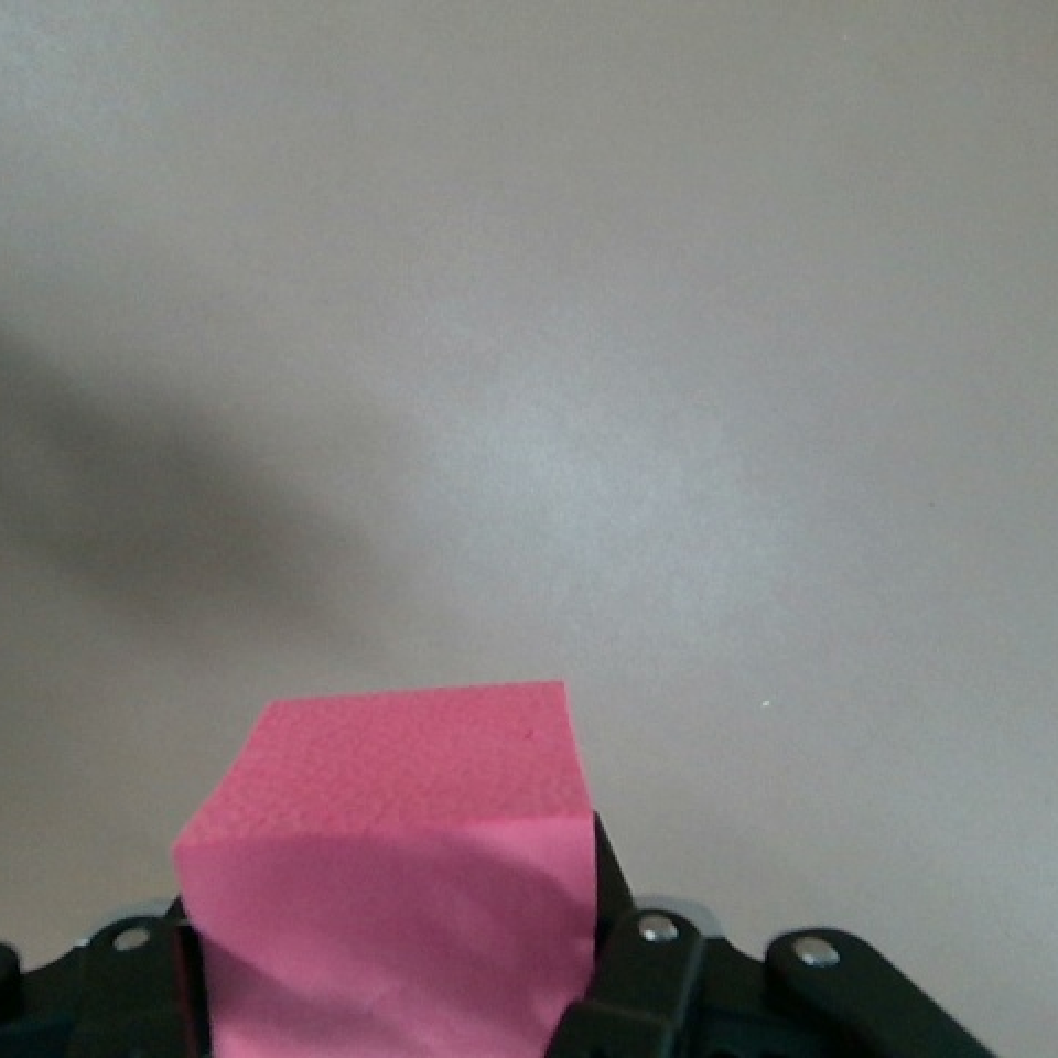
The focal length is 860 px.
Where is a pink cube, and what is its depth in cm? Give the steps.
Location: (389, 860)
Opposite edges: (177, 870), (594, 870)
Size in the image = 594 − 177 = 417 px
Physical size ≈ 5.7 cm
Depth = focal length × physical size / size in the image = 860 × 5.7 / 417 = 11.8 cm
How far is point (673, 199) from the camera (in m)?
0.37
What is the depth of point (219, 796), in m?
0.13
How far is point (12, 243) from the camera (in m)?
0.35
